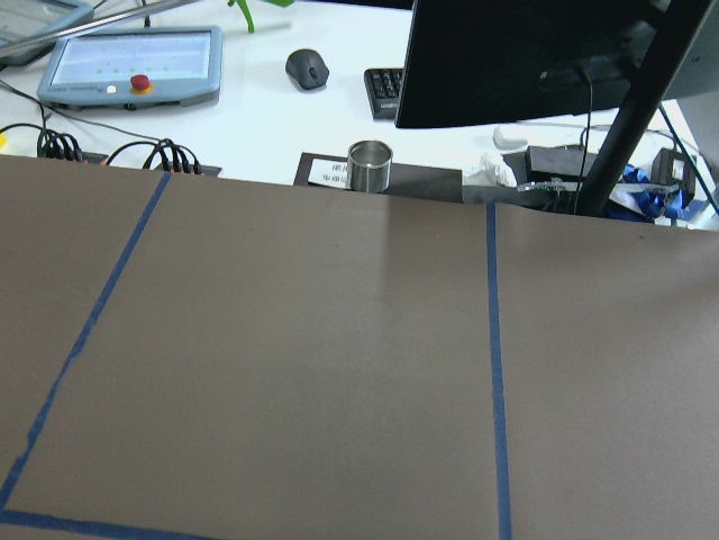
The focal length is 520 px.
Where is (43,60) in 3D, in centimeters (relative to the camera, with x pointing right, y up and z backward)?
(-58.1, 38.1, -94.7)

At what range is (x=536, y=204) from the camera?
751 mm

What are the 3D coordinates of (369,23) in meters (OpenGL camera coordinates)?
(0.017, 0.517, -1.097)

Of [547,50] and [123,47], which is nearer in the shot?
[547,50]

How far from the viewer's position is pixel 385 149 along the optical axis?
658 millimetres

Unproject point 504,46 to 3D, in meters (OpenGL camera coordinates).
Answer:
(0.161, 0.248, -0.582)

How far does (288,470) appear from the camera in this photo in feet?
1.417

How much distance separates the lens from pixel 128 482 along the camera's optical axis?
0.420 m

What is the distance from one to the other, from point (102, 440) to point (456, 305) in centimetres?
35.2

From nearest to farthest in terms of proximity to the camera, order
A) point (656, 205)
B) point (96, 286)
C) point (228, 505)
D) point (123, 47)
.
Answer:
point (228, 505) → point (96, 286) → point (656, 205) → point (123, 47)

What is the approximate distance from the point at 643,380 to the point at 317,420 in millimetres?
314

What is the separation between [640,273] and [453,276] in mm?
213

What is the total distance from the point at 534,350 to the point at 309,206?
29.8cm

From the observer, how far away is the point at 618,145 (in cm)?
65.5

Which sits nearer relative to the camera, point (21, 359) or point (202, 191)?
point (21, 359)

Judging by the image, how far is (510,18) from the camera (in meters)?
0.554

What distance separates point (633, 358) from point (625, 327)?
0.115 feet

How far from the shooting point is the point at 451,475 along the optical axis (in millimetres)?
436

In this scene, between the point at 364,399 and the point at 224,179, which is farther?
the point at 224,179

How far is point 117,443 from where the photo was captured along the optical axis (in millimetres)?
439

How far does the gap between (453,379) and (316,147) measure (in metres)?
0.494

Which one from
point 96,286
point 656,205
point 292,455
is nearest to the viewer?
point 292,455

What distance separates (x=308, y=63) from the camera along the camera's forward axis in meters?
0.936
